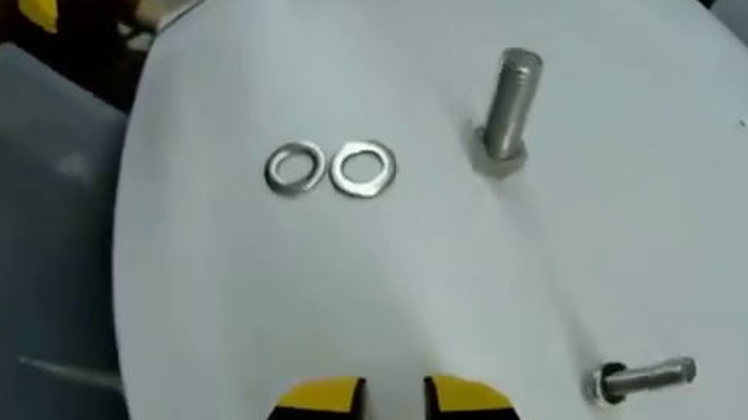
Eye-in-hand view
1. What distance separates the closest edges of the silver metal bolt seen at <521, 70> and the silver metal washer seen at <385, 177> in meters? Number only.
0.044
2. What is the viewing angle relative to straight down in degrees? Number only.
30
